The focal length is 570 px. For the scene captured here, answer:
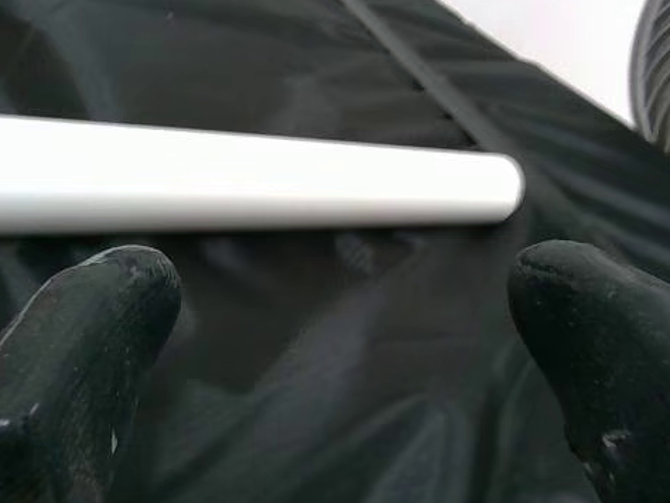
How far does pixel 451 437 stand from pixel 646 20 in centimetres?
29.1

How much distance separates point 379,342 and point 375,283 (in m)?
0.026

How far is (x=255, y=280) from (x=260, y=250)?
0.015 metres

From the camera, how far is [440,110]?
1.004 ft

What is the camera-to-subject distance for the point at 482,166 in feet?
0.790

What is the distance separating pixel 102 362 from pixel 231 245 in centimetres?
12.4

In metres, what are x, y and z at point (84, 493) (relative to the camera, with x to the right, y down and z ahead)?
(-0.030, 0.029, 0.068)

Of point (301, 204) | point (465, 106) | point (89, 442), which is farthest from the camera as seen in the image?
point (465, 106)

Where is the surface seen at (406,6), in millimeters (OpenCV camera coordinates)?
(56, -195, 441)

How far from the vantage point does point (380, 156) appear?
21.6 centimetres

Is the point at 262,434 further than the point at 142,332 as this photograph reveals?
Yes

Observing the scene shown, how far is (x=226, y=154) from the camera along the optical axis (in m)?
0.185

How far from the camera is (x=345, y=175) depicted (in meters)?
0.205

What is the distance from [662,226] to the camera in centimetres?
27.0

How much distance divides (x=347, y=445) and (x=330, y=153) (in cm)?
10.3

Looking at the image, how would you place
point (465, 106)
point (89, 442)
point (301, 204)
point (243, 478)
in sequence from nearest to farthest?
point (89, 442)
point (243, 478)
point (301, 204)
point (465, 106)

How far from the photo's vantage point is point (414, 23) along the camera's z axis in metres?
0.410

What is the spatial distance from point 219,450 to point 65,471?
0.265 ft

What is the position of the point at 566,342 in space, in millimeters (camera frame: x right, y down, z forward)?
(34, 13, 87)

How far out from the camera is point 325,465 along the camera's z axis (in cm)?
14.4

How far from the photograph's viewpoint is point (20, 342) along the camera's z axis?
2.49 inches

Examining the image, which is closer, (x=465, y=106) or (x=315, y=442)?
(x=315, y=442)

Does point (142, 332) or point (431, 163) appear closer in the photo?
point (142, 332)
